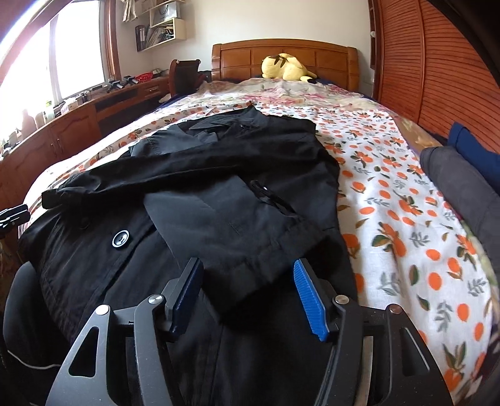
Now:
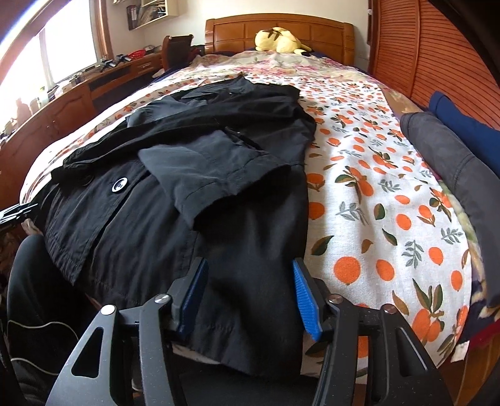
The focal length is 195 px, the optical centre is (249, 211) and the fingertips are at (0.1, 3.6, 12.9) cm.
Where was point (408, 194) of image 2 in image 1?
[438, 247]
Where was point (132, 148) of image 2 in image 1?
[136, 189]
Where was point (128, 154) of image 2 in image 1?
[131, 196]
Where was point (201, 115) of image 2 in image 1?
[215, 155]
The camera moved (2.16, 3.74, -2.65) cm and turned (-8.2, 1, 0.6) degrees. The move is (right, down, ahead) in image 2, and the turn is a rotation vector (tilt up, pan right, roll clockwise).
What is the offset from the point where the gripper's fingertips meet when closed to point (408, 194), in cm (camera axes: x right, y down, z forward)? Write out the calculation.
In image 1: (438, 247)
Lens distortion: too large to triangulate
Depth by eye ≈ 18.0 cm
Right of the camera ≈ 19.8 cm
Down from the camera ≈ -2.1 cm
From the fingertips = (right, down, depth) - fingertips = (19.8, -2.1, 18.0) - (0.1, 3.6, 12.9) = (19.7, -5.7, 5.1) cm
If I closed now, would that point be between the fingertips? no
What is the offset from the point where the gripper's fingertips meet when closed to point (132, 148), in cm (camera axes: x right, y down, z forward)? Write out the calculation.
In image 1: (136, 189)
Lens distortion: too large to triangulate
Depth by eye ≈ 24.2 cm
Right of the camera ≈ -17.5 cm
Down from the camera ≈ -9.5 cm
From the fingertips = (right, down, depth) - fingertips = (-17.5, -9.5, 24.2) - (0.1, 3.6, 12.9) = (-17.6, -13.1, 11.3) cm
If I closed now, would that point be between the fingertips? no
